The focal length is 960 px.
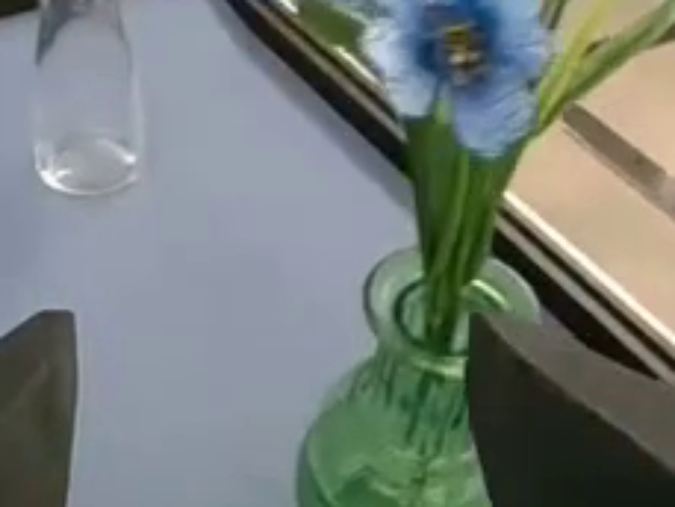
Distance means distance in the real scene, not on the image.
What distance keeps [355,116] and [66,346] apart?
0.462 meters

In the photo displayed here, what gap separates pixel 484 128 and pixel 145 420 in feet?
0.932

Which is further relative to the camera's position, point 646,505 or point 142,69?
point 142,69

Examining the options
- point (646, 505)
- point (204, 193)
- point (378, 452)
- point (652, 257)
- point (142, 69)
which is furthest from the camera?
point (652, 257)

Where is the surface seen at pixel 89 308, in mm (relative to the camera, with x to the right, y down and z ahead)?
(-115, 25, 432)

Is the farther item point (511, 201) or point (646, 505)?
point (511, 201)

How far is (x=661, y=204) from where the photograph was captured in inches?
73.44

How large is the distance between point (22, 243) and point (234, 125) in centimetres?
14.4

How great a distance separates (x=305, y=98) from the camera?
22.17 inches

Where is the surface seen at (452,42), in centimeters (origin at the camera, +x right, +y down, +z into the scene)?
(1.7, -3.2, 14.5)

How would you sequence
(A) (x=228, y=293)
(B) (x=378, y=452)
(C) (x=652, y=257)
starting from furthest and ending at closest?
(C) (x=652, y=257)
(A) (x=228, y=293)
(B) (x=378, y=452)

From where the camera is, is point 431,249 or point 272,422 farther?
point 272,422

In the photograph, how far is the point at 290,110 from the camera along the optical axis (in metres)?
0.552

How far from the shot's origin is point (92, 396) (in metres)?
0.398

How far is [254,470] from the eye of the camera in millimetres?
385

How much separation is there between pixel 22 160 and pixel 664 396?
46.1cm

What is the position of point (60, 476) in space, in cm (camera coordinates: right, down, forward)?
(-2.8, 2.2, 9.3)

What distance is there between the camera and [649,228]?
5.956 ft

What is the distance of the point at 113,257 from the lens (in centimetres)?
45.5

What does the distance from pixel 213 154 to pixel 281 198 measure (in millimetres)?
49

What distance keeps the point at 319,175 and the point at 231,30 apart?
5.94 inches

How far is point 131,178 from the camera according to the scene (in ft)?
1.614

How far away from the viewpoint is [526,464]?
98mm
